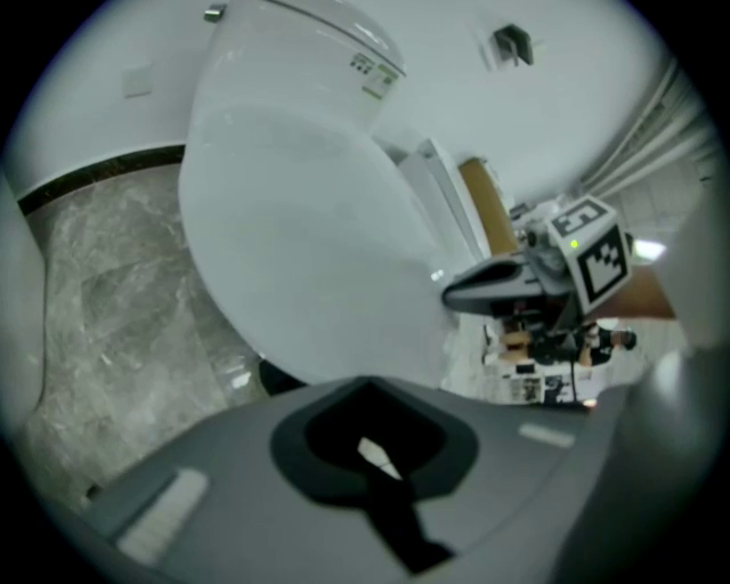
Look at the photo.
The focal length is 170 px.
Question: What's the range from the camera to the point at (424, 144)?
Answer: Measured from the camera, the point at (424, 144) is 61.7 cm away.

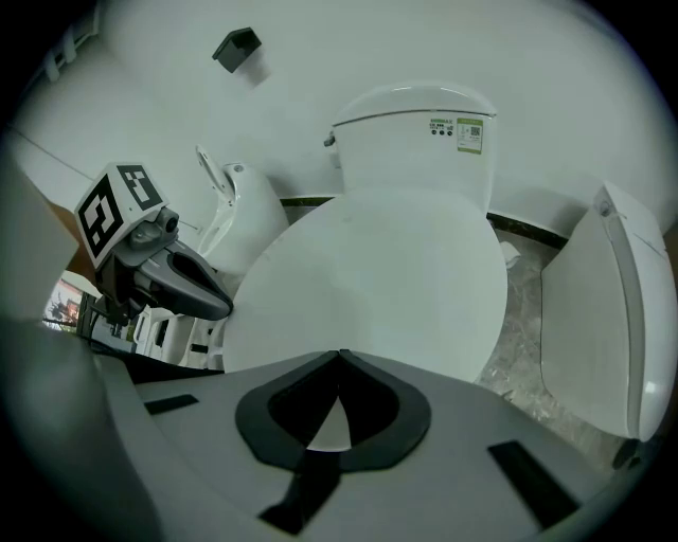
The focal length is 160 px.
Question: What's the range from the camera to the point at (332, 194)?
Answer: Measured from the camera, the point at (332, 194) is 100.3 cm away.

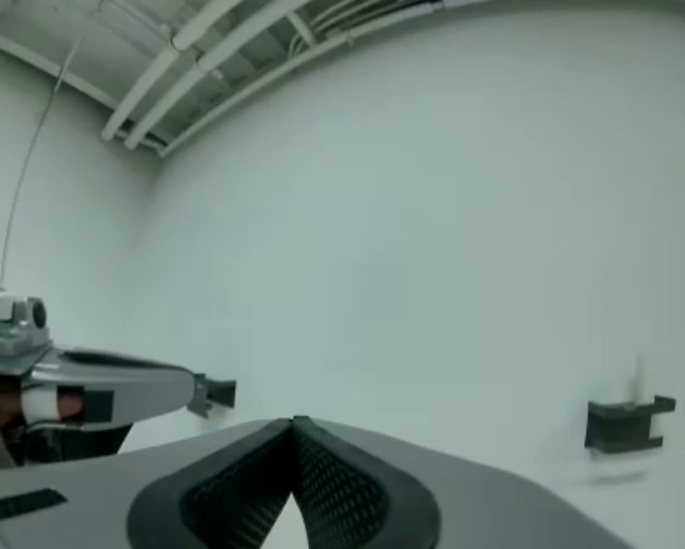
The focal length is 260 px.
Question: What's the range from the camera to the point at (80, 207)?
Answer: Measured from the camera, the point at (80, 207) is 109.3 cm away.

